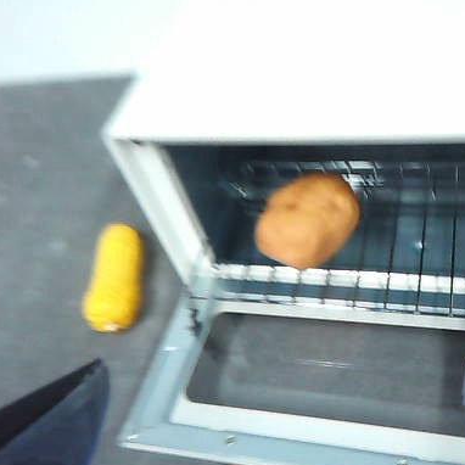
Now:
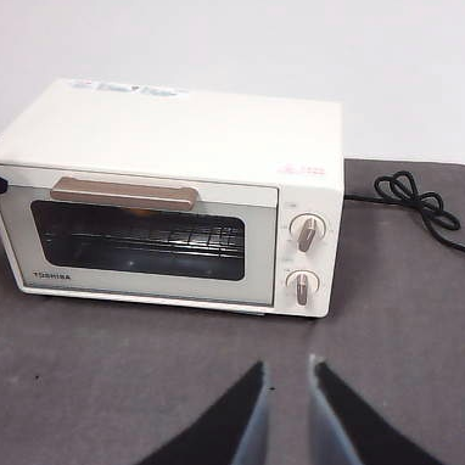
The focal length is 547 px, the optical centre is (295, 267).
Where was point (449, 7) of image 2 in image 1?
out of view
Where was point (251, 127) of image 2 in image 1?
out of view
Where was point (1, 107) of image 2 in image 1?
[143, 37]
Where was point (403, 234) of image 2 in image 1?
out of view
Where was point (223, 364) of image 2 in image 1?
[460, 391]
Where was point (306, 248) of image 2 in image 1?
out of view
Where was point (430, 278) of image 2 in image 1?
out of view
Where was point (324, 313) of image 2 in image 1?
out of view
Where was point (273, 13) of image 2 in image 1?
out of view
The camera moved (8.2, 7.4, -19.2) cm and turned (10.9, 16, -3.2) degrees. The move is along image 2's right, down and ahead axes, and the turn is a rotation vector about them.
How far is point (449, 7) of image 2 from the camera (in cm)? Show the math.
Match in image 1: out of view, so can't triangulate
Depth by eye ≈ 85.5 cm
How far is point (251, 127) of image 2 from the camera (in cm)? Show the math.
Match in image 1: out of view, so can't triangulate
Depth by eye ≈ 62.3 cm
